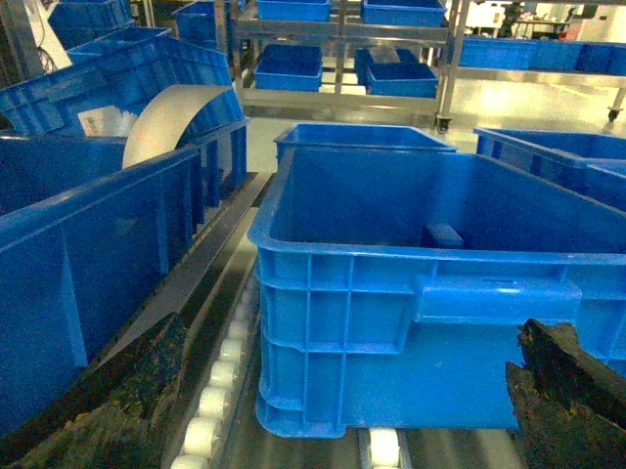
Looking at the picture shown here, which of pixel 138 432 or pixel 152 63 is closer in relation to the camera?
pixel 138 432

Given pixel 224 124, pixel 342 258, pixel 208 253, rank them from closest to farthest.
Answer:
pixel 342 258
pixel 208 253
pixel 224 124

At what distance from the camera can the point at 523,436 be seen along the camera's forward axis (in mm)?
96

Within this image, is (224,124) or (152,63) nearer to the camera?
(152,63)

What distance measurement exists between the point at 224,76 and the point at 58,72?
402 mm

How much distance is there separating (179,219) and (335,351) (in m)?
0.398

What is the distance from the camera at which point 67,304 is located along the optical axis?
1.069ft

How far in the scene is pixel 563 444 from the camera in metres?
0.080

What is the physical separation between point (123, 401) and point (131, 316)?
0.423 m

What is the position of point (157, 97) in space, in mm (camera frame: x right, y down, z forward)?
(-260, -230, 611)

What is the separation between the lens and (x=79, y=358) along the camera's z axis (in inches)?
13.75

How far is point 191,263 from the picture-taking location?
55.1 cm

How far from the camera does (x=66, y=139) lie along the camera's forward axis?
61.3 cm

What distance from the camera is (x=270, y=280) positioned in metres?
0.255

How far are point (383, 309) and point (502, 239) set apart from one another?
35.7 centimetres

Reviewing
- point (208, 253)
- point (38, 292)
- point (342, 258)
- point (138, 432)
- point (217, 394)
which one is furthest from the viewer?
point (208, 253)

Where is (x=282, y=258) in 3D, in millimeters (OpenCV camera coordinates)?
(-27, 9, 247)

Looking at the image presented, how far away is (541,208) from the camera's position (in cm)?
46.7

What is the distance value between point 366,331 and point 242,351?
19.5 centimetres

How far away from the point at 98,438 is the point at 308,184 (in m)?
0.601

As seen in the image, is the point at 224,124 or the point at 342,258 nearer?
the point at 342,258

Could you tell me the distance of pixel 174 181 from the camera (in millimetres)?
549

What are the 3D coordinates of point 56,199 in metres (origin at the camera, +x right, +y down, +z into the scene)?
(-0.207, -0.035, 0.302)
